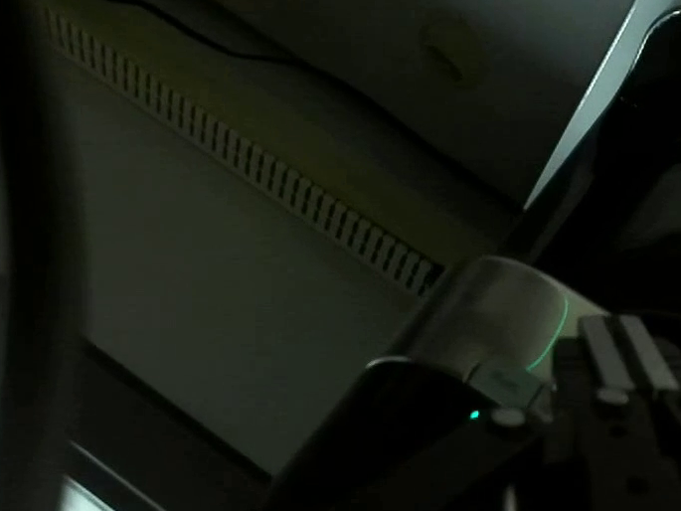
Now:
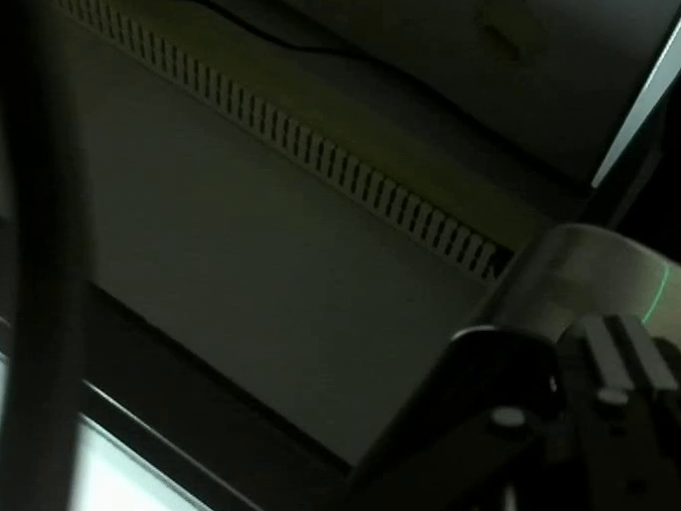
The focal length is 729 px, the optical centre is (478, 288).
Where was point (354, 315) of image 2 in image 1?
[289, 327]
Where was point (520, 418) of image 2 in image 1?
on the gripper
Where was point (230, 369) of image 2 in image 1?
[157, 380]
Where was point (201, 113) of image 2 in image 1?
[138, 115]
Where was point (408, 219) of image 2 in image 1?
[348, 231]
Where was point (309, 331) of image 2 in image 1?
[242, 343]
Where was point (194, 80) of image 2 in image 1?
[132, 81]
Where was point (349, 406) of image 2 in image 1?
[280, 420]
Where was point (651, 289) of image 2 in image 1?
[560, 327]
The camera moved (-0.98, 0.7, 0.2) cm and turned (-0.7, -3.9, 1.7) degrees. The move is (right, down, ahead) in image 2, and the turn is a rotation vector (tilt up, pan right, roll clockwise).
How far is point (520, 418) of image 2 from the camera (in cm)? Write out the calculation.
Same point in image 1: it moves with the camera, so can't triangulate
Estimated depth ≈ 12.0 cm
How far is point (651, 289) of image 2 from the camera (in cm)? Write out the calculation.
Same point in image 1: (560, 327)
Lens distortion: small
Corrected for the turn = (560, 327) rotated by (0.7, 3.9, -1.7) degrees = (612, 315)
Parallax in x = 612 - 651 = -39 px
Pixels from centre = 612 - 478 = 134 px
Depth = (focal length * move right - pixels from centre * move ahead) / parallax = (729 * (-0.98) - 134 * 0.2) / (-39) = (-714.42 - 26.8) / (-39) = -741.22 / (-39) = 19.0 cm
